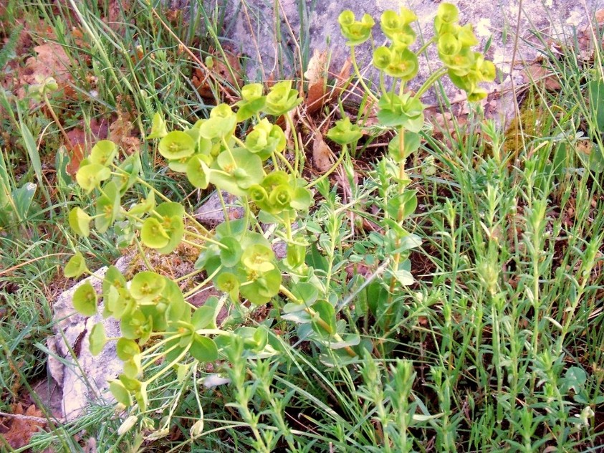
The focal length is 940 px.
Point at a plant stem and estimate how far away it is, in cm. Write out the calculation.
Pixel: (360, 76)
Edges: (350, 47), (376, 102)
Apparent size = sqrt((376 - 350)^2 + (102 - 47)^2) = 61 px
Actual size ≈ 3.9 cm
Depth = focal length * actual size / apparent size = 940 * 3.9 / 61 = 60.1 cm
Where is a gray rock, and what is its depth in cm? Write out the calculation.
Pixel: (77, 351)
Edges: (77, 417), (89, 277)
Apparent size = sqrt((89 - 77)^2 + (417 - 277)^2) = 141 px
Actual size ≈ 11.5 cm
Depth = focal length * actual size / apparent size = 940 * 11.5 / 141 = 76.7 cm
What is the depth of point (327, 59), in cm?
89.7
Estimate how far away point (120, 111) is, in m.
0.944
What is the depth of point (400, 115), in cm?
58.7
